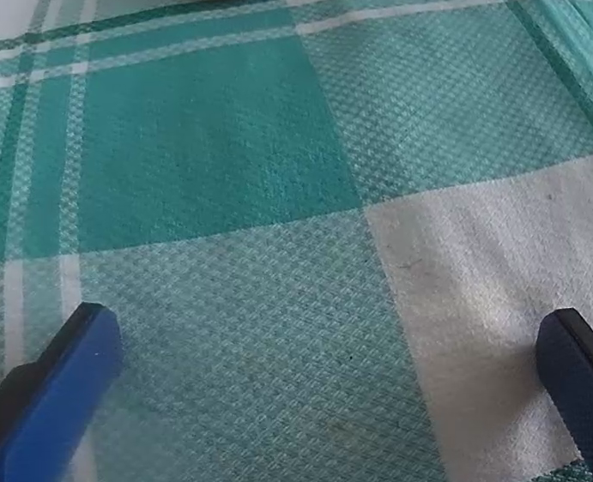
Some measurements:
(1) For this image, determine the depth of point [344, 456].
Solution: The depth is 4.1 inches.
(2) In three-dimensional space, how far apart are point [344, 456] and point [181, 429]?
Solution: Somewhere around 1.4 inches.
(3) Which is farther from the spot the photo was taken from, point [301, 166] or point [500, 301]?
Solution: Point [301, 166], it's more distant.
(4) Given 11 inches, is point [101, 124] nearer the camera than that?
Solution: yes
